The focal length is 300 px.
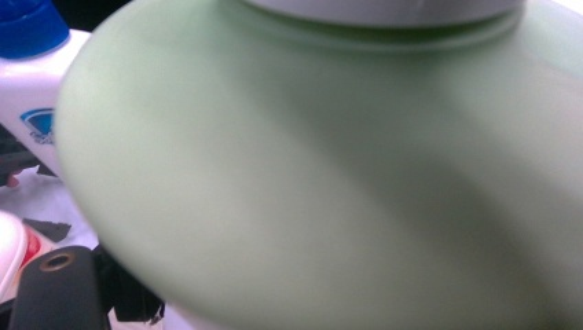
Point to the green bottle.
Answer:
(330, 179)

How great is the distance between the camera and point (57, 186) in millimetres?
363

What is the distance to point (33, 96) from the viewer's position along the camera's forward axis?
160mm

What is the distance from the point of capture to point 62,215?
1.103 feet

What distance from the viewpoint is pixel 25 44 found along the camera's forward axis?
15.5 cm

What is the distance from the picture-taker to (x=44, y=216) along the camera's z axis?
336 millimetres

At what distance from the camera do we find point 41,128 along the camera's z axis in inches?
6.90

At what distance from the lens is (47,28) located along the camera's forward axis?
0.515 ft

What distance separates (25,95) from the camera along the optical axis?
0.159 m
